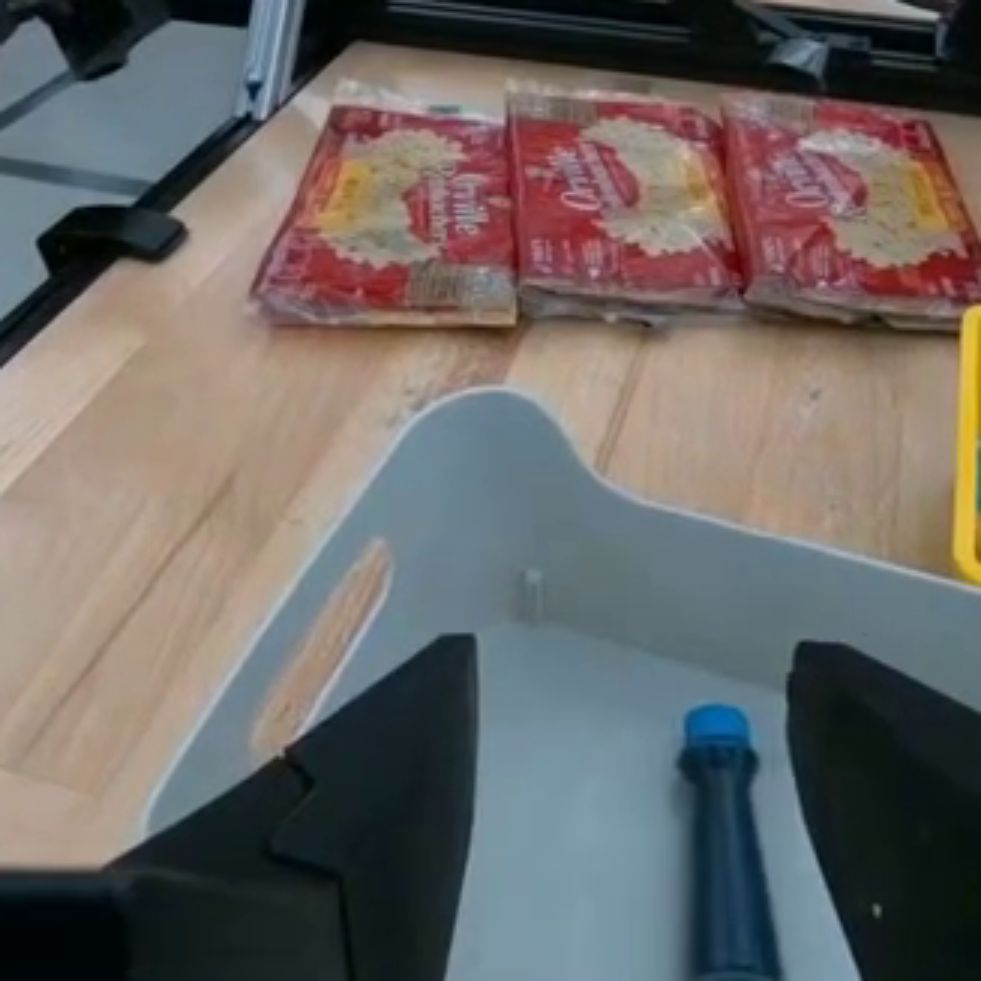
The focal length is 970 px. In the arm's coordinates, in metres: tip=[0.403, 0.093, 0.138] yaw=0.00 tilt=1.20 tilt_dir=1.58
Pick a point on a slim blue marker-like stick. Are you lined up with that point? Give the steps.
Slim blue marker-like stick: at (727, 856)
Going straight down, the gripper lands: below the image
Error right in the image ≈ 0.031 m
Error up in the image ≈ 0.042 m
Image right, in the arm's axes = (cos(yaw), sin(yaw)) = (cos(0.00), sin(0.00)) = (1.000, 0.000)
Image up, in the arm's axes = (-sin(yaw), cos(yaw)) = (0.000, 1.000)
Move = error right × image right + error up × image up = 0.031 × (1.000, 0.000) + 0.042 × (0.000, 1.000) = (0.031, 0.042) m
New position = tip + move = (0.403, 0.093) + (0.031, 0.042) = (0.434, 0.135) m
Distance to move = √(0.031² + 0.042²) = 0.052 m
Lined up (within 0.02 m)? 0.052 ≥ 0.02, so no
